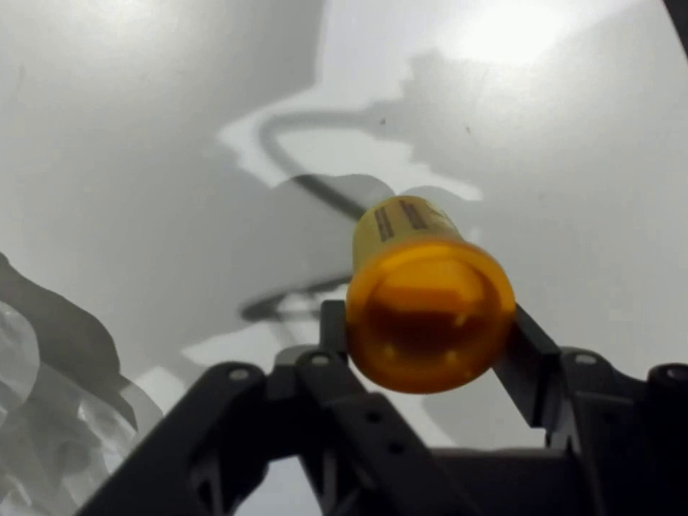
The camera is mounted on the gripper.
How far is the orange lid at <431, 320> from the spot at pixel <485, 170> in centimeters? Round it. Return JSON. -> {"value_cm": 10}
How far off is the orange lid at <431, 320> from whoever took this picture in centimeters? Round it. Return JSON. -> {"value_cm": 16}
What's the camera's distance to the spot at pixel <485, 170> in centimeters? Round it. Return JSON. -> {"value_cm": 23}
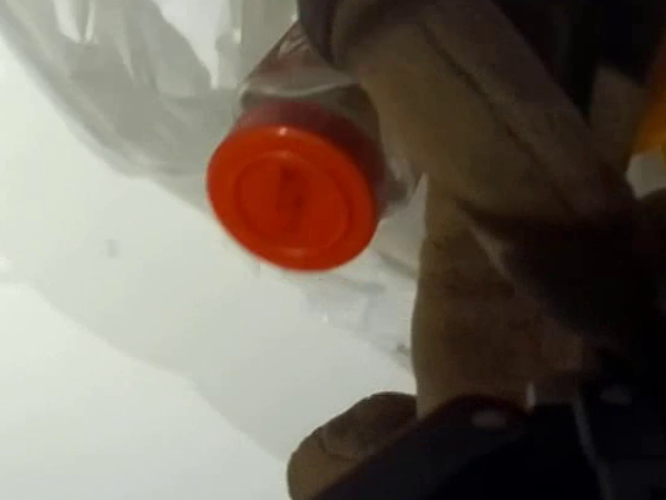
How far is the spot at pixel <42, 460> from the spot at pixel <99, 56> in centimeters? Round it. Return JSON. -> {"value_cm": 30}
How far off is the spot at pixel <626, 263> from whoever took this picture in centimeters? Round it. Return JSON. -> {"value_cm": 13}
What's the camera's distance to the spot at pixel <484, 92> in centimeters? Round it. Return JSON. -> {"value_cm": 13}
